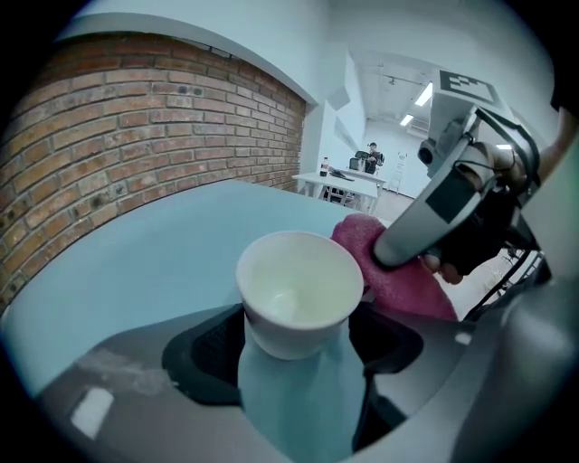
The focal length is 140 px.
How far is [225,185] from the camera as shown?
0.56 m

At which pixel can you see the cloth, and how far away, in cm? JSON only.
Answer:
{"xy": [403, 276], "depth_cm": 7.4}

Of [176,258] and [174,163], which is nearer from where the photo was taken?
[176,258]

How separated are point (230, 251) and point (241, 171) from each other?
0.68 metres

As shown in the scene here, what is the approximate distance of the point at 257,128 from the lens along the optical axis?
699mm

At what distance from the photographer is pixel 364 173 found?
232.4cm

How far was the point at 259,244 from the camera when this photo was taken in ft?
0.27

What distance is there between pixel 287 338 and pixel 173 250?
0.27 m

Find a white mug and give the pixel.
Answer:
(298, 292)

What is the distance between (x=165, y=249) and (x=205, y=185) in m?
0.46

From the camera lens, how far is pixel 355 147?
10.416ft

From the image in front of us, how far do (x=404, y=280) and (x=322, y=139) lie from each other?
4.629 feet

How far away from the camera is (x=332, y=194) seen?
148.5 centimetres

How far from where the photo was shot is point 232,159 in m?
0.65

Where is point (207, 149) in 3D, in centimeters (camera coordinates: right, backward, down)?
(-39.2, -51.1, -39.6)

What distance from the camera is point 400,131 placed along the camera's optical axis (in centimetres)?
313.5

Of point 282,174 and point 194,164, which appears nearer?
point 194,164

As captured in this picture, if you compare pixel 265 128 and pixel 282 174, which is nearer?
pixel 265 128

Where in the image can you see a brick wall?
[137,146]

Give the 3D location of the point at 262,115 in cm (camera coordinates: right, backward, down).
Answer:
(-18.6, -68.3, -75.3)
